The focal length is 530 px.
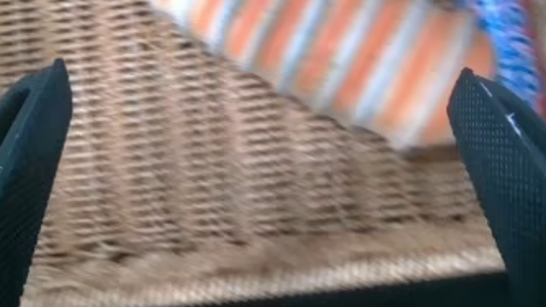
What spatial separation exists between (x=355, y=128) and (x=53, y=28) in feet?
0.495

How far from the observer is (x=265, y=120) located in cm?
24.7

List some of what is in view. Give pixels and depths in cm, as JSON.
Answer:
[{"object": "striped bread roll", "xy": [314, 17], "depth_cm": 20.7}]

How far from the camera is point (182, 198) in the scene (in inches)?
9.60

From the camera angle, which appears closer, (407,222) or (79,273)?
(79,273)

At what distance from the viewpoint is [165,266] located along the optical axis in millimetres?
214

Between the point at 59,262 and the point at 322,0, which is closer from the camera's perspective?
the point at 322,0

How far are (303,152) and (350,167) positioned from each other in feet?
0.073

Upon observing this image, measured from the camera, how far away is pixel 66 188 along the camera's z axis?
0.794 feet

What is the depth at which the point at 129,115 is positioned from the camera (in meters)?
0.245

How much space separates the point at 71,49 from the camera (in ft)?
0.807

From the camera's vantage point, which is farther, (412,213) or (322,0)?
(412,213)

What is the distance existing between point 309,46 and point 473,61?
0.203ft

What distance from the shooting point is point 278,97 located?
248 mm

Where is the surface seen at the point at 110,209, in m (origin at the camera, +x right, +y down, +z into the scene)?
(-0.075, 0.026, 0.242)

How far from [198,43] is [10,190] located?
0.170 m

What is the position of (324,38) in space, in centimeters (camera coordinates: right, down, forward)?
(2.0, -4.5, 20.7)

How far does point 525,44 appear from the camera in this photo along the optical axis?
0.221 meters
